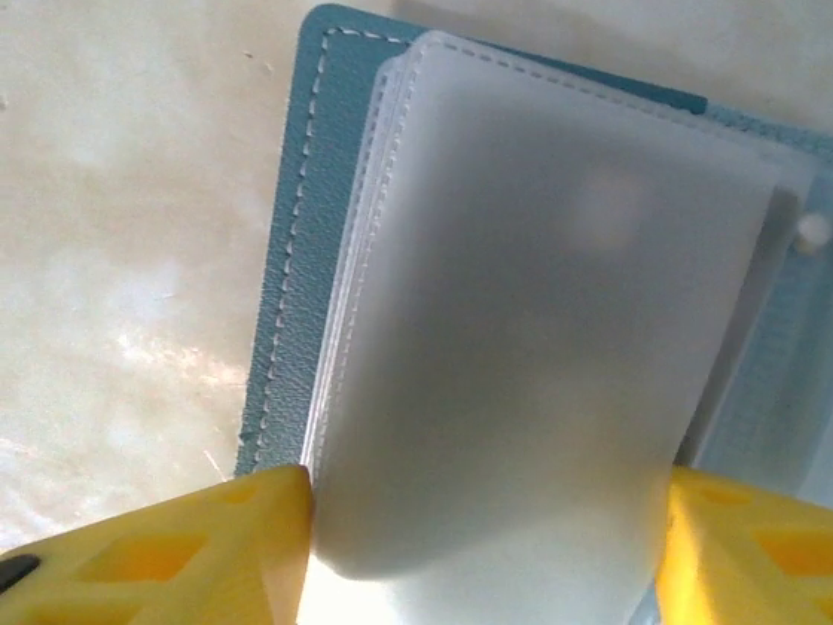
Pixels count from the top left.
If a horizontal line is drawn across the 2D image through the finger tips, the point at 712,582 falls below it.
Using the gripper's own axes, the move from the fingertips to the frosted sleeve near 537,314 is 0.8 cm to the right, 3.1 cm up and 0.4 cm forward.
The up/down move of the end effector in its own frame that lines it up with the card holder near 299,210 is 4.3 cm up.
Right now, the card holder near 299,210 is 5.3 cm from the gripper tips.
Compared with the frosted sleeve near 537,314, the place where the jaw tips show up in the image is lower.
